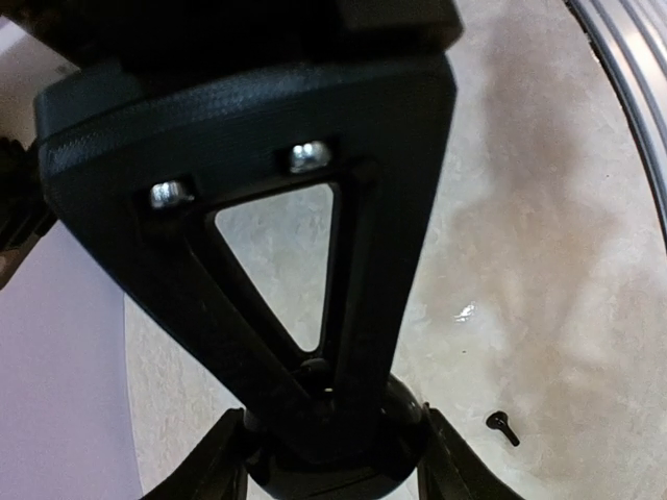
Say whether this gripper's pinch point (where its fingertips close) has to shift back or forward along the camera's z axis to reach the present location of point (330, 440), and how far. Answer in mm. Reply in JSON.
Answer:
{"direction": "back", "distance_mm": 21}

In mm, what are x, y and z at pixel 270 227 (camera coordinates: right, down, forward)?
(-63, -19, 371)

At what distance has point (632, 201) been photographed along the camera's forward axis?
19.1 cm

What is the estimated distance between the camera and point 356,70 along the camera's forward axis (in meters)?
0.042

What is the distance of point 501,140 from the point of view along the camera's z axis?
253mm

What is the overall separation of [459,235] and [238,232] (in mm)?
245

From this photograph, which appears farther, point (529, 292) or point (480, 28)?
point (480, 28)

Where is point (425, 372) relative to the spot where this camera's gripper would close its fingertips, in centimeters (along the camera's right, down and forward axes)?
(7.4, 4.7, 16.7)

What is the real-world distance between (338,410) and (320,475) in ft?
0.086

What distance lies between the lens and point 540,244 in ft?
0.746

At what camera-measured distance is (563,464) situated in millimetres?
186

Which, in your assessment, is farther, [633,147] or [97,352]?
[97,352]

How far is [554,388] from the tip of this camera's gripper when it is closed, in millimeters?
200

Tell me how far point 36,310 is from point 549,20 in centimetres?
74.8

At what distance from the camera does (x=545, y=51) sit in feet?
0.777

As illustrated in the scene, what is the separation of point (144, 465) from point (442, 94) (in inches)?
25.74

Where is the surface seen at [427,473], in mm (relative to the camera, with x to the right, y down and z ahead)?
(27, 63, 81)

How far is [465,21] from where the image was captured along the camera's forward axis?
0.925ft

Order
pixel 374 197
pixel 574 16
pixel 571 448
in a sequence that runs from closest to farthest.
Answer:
pixel 374 197 < pixel 571 448 < pixel 574 16

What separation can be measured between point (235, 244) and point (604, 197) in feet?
1.199

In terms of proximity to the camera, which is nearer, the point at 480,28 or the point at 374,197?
the point at 374,197

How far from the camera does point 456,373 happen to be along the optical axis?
246 mm

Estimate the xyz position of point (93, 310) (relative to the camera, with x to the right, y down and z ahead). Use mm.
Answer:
(-403, 112, 504)

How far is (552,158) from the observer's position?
0.751ft

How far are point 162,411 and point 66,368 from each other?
185 mm

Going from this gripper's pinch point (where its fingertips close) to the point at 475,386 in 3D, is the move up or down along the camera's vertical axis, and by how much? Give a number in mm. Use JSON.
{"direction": "down", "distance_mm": 53}

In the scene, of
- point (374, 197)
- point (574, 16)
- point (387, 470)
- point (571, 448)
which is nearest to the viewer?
point (374, 197)
